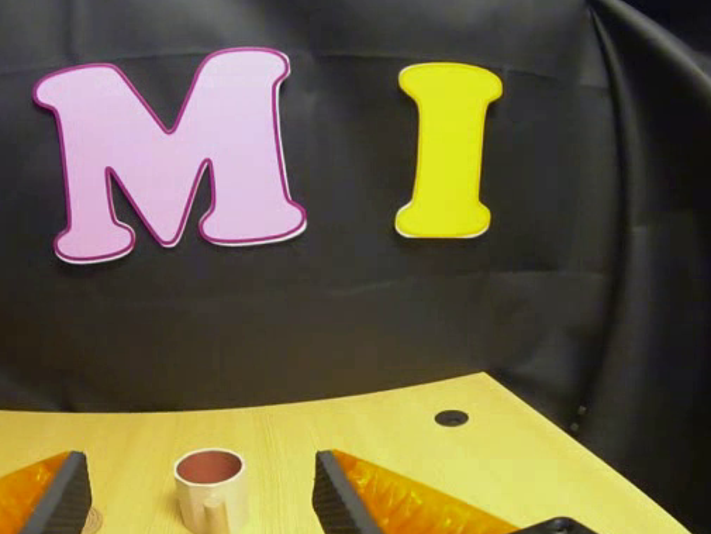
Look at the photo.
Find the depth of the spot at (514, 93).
70.6 centimetres
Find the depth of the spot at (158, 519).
42.2 centimetres
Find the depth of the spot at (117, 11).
46.3 centimetres
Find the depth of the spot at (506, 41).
68.2 centimetres
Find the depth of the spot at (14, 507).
7.9 centimetres
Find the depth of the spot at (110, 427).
62.1 centimetres
